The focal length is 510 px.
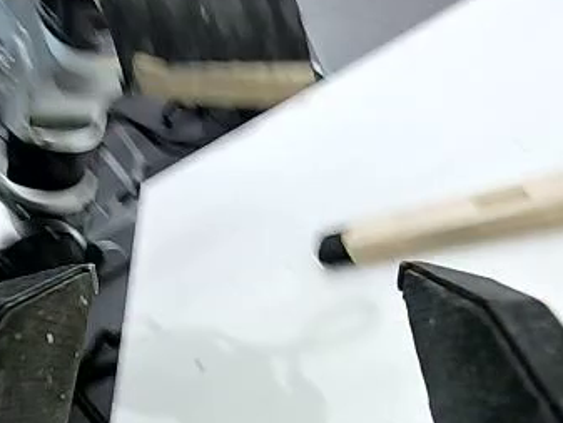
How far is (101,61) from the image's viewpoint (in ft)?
0.886

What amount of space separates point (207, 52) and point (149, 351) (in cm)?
36.9

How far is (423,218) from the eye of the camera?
363mm

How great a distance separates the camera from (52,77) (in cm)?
27.4

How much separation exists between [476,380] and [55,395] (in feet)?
0.213

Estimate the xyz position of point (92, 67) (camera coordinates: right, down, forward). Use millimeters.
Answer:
(-101, -76, 272)

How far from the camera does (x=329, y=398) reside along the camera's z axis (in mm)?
299

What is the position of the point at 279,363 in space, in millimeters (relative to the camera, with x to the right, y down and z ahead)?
(-1, 105, 344)

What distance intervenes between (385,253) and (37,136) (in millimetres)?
243

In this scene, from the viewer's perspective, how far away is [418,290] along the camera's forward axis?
92 mm

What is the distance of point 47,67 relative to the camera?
26.8 centimetres

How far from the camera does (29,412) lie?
0.070 m

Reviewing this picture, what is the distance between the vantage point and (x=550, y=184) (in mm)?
329

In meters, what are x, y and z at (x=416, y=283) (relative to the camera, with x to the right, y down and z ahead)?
(0.024, 0.013, 0.093)

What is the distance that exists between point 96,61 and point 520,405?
0.866ft

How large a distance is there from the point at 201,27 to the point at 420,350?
8.2cm

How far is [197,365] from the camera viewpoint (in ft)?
1.268

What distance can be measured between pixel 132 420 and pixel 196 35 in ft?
1.101
